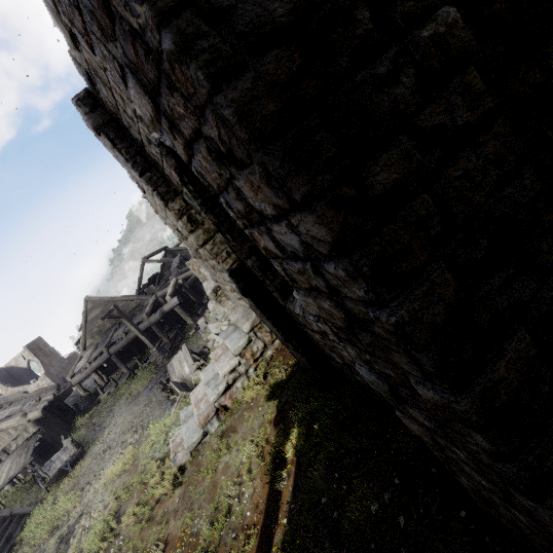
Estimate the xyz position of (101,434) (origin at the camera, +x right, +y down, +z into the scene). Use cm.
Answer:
(-959, 859, 1794)

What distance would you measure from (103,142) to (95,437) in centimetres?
1761

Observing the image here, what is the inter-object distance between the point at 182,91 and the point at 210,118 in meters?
0.21

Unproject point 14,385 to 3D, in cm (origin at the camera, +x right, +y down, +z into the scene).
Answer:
(-3327, 1387, 4135)

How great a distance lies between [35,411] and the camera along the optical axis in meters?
21.8

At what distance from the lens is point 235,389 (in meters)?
10.4

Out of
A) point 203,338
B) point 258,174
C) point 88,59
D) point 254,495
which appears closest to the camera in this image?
point 258,174

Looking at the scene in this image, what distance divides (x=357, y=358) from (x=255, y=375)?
792 centimetres

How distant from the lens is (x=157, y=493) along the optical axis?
9.40 m

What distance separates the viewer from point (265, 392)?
9.26 meters

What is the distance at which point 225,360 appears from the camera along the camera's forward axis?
10.9m

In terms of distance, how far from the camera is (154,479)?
10.1 meters

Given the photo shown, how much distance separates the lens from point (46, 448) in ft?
72.0

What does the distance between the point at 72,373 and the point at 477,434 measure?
29.3 m

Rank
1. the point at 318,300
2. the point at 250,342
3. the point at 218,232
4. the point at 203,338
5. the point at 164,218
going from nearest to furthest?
the point at 318,300
the point at 218,232
the point at 250,342
the point at 164,218
the point at 203,338

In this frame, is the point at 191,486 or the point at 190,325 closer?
the point at 191,486

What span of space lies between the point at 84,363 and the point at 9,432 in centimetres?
571

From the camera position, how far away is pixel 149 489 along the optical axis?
9829 mm

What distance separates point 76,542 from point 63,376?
37.2 meters

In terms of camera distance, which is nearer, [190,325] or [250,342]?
[250,342]

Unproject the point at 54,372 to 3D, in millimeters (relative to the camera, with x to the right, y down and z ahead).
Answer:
(-27442, 11857, 40340)

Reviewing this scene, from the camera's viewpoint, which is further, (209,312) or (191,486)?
(209,312)

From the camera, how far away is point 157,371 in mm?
19849
